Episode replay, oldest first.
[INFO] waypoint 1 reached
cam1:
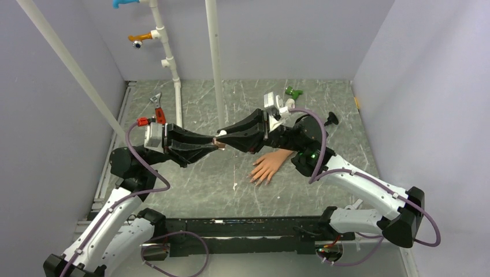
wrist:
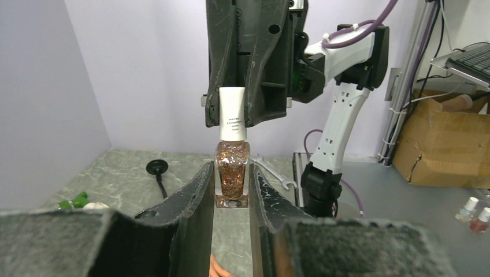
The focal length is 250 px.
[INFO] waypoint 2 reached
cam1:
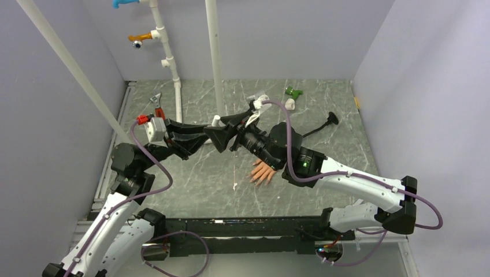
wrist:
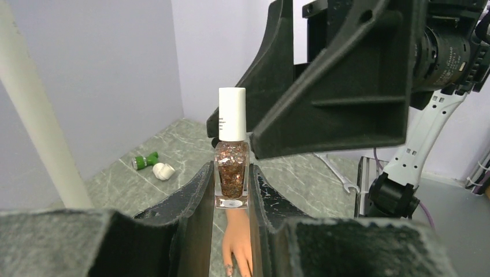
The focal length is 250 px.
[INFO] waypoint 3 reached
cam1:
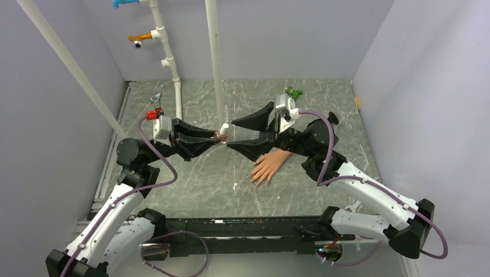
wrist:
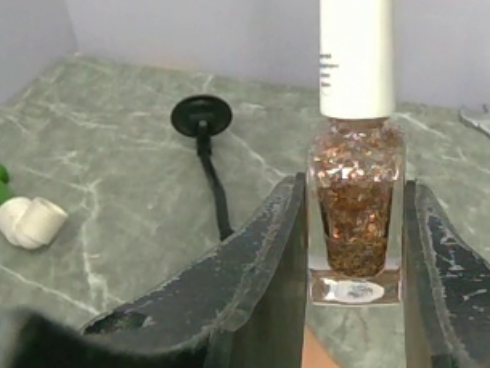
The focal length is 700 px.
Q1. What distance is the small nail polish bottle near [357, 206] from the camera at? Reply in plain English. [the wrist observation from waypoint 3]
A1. It's 14.4 centimeters away.

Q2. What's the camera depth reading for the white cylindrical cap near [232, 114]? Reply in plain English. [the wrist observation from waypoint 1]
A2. The white cylindrical cap near [232, 114] sits about 13.5 centimeters away.

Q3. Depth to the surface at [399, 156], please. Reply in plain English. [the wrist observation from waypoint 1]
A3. 78.5 centimeters, roughly.

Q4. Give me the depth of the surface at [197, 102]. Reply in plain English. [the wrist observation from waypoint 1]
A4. Somewhere near 84.6 centimeters.

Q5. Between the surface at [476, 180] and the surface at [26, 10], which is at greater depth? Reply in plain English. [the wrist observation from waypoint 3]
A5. My answer is the surface at [26, 10].

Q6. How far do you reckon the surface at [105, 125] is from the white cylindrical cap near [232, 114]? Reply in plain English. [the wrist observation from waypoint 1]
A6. Roughly 95.3 centimeters in a straight line.

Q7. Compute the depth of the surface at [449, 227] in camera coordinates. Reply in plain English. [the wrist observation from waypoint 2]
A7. Close to 58.7 centimeters.

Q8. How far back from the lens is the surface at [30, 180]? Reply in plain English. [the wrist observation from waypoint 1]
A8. Somewhere near 65.5 centimeters.

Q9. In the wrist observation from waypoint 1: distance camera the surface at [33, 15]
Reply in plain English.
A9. About 64.5 centimeters from the camera.

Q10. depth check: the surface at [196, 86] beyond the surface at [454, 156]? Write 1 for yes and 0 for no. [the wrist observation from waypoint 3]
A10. 1

